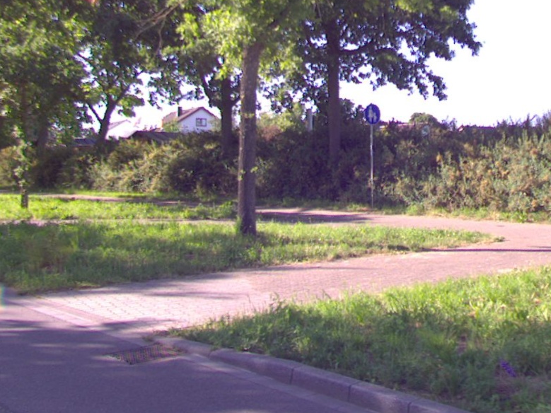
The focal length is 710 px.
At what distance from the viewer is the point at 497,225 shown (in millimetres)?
15740

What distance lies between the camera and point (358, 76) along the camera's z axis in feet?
77.7

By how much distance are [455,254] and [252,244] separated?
341cm

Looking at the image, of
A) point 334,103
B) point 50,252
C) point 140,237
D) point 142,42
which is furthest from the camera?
point 142,42

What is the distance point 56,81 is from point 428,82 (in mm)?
11262

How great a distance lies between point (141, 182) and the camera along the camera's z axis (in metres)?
30.7

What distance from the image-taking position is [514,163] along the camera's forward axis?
1672 centimetres

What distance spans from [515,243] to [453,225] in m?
3.24

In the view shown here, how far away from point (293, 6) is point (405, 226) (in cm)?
537

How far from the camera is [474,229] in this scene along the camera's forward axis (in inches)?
579

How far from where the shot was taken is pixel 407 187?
1894 cm

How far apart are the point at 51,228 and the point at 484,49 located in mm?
13952

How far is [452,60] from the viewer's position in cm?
2431

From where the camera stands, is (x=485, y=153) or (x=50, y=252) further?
(x=485, y=153)

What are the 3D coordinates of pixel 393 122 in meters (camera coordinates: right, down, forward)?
(3.80, -2.60, 22.30)

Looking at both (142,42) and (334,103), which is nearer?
(334,103)

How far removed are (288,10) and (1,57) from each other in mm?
9403

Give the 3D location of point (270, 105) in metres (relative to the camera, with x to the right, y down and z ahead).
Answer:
(-0.15, -4.13, 29.79)

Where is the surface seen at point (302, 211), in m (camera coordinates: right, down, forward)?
(0.84, 0.14, 20.95)

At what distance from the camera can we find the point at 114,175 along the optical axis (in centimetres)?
3236

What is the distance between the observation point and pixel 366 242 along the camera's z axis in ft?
41.3

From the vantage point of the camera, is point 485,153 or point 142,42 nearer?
point 485,153

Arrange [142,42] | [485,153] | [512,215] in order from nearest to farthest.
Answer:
1. [512,215]
2. [485,153]
3. [142,42]
